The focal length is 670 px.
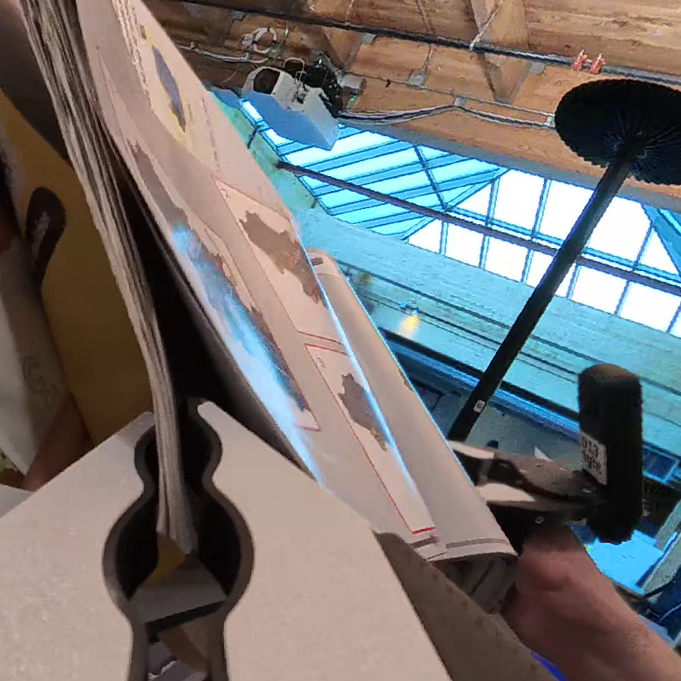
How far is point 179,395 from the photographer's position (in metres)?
0.140

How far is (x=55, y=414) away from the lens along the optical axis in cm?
15.4

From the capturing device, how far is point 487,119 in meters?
5.221

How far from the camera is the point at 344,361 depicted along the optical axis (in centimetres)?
31.7

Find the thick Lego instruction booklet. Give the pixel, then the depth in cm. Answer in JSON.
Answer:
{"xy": [74, 130], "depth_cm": 12.9}
